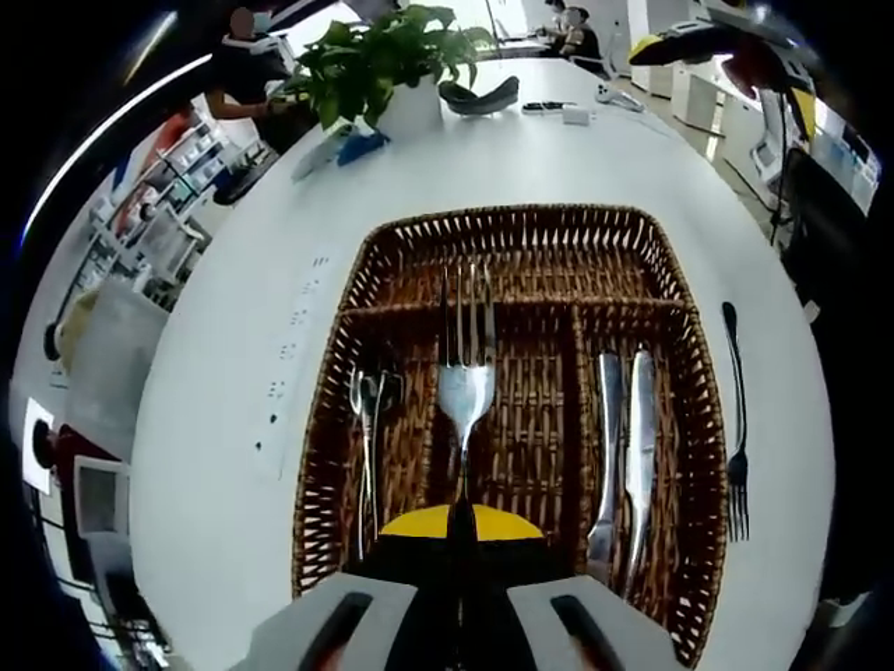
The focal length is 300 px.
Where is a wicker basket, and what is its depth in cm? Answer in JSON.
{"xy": [588, 278], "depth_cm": 22.3}
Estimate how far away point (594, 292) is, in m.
0.22
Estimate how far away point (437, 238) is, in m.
0.25
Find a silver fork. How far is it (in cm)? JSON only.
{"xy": [467, 371], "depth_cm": 13.5}
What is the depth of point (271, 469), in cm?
21.9
